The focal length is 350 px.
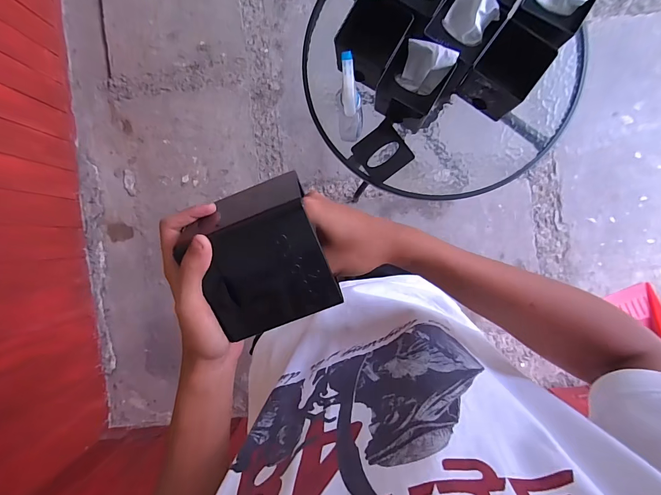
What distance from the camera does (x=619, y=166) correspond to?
138.9 cm

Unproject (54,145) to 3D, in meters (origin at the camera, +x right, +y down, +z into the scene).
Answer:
(-1.152, -0.425, 1.446)

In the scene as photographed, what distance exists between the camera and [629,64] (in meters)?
1.385

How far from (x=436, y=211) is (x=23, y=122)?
1.663m

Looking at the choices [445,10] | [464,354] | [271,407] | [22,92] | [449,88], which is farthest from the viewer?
[22,92]

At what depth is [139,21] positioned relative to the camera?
1.489 meters

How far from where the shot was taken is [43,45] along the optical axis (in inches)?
55.53

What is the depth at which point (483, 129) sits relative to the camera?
744 millimetres

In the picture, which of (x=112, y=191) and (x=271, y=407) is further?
(x=112, y=191)

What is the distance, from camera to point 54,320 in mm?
1321

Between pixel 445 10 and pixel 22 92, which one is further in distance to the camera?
pixel 22 92

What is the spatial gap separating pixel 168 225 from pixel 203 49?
147.7cm

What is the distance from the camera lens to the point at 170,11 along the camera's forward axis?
4.831ft

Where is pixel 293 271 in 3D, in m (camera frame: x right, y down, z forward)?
(-0.032, 0.021, 0.296)

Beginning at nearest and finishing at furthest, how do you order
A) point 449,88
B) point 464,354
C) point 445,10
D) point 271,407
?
point 464,354 < point 271,407 < point 445,10 < point 449,88

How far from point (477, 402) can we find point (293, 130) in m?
1.387

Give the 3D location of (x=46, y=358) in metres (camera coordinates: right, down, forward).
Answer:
(-1.068, 0.419, 1.304)

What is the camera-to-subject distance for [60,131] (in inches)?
57.56

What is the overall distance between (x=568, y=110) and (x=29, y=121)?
5.922 ft

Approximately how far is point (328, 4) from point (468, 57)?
0.324 m

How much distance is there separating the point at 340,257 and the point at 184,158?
55.44 inches

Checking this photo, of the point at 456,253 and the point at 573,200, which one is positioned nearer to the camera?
the point at 456,253

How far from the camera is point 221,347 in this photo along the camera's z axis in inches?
12.29
